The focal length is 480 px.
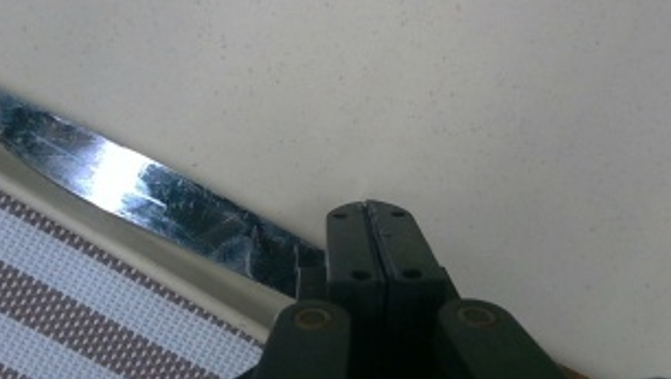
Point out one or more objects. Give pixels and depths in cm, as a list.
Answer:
- knife (134,193): 12.3 cm

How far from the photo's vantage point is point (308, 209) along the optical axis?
0.412 feet

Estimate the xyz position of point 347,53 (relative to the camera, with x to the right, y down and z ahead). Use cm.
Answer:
(0.3, -3.5, 12.4)

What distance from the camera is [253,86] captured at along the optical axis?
0.123 meters

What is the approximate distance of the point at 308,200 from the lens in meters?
0.125

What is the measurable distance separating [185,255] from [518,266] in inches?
3.52

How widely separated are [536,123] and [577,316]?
0.178ft

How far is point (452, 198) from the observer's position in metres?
0.127

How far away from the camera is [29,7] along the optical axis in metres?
0.119

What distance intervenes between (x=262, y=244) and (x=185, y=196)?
0.024 metres

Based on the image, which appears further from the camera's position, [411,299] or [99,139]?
[99,139]

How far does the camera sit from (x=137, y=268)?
0.407 ft

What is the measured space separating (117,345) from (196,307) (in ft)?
0.082

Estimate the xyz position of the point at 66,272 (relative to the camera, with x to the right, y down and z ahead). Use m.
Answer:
(-0.072, 0.022, 0.125)

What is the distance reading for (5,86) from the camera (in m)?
0.119

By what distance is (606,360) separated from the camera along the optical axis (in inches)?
5.18

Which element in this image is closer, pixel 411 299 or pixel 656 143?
pixel 411 299
